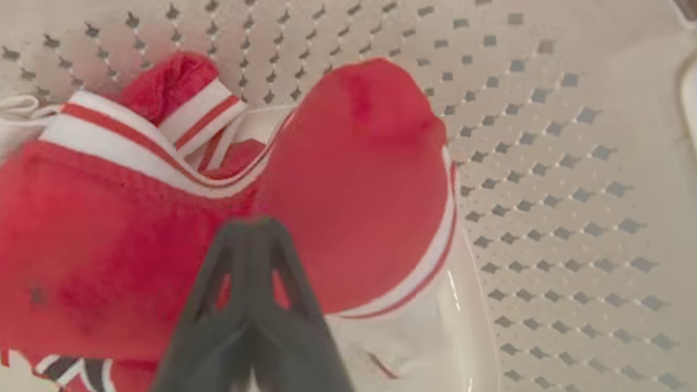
Depth of pixel column 676, row 81 from the viewer, in inches? Round it. Digits only.
Answer:
7
Please tell me the depth of pixel column 621, row 223 as seen from the camera. (Unit: inches) Round it. Digits only.
Answer:
9
Depth comparison between pixel column 476, row 198 and pixel column 209, row 44: which is farther?
Answer:
pixel column 476, row 198
Tell me the distance from the viewpoint to pixel column 145, row 15. (Unit: inches) Round it. Digits only.
Answer:
7
Depth comparison between pixel column 483, row 175 and pixel column 573, row 251: which is farther?
Answer:
pixel column 483, row 175
